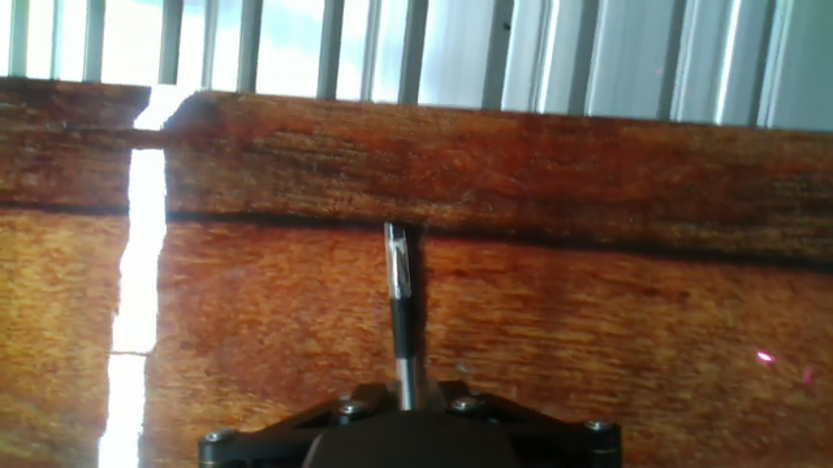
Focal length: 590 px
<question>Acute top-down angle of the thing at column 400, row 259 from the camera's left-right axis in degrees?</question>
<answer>86°</answer>
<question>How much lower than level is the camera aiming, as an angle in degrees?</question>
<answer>83°</answer>
